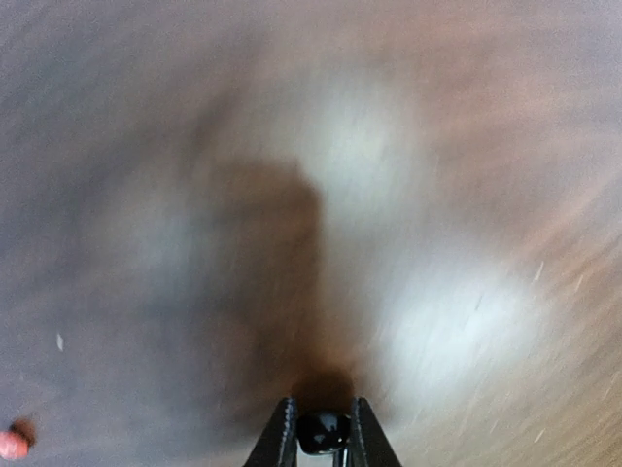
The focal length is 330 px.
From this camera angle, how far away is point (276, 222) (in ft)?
0.281

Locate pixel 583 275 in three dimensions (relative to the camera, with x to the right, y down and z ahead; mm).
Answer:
(96, 12, 92)

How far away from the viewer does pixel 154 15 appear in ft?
0.243

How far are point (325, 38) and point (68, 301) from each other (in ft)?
0.379

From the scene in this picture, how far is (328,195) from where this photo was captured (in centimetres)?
8.5

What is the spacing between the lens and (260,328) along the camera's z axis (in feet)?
0.296

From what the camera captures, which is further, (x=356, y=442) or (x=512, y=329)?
(x=512, y=329)

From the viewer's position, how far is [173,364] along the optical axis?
92 millimetres

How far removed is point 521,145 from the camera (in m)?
0.084

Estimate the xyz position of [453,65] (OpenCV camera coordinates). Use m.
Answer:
(0.039, -0.051, 0.080)

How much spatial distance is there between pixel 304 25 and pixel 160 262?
0.256ft

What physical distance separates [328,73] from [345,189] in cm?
3.2

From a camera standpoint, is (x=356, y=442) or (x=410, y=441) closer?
(x=356, y=442)

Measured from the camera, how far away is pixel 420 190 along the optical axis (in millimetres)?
85

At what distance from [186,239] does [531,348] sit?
4.67 inches

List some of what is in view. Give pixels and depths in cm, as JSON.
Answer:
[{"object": "black earbud", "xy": [323, 430], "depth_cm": 8.3}]

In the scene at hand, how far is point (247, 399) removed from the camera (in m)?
0.094
